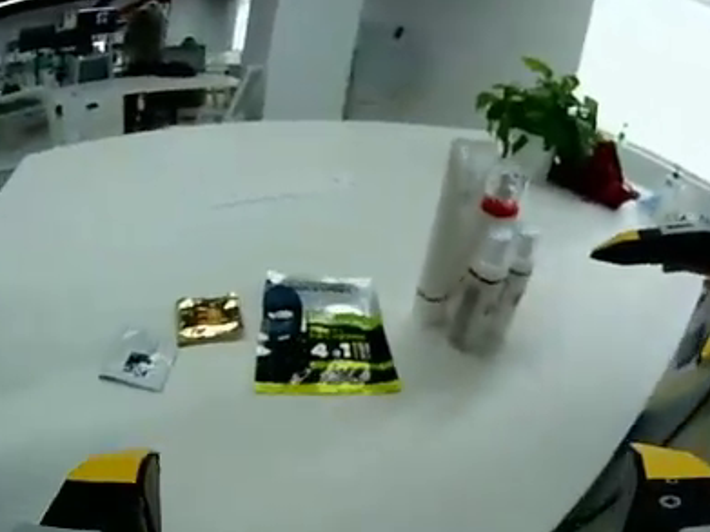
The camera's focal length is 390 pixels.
From the viewpoint of this photo, the tall white tube @ (449, 231) is 32.9 centimeters away.
For the red collar @ (498, 207) versus the spot at pixel (649, 167), closer to the camera is the red collar @ (498, 207).
A string stretched from the potted plant @ (552, 117) to the green-black packet @ (325, 336) would measure 90.3 centimeters.
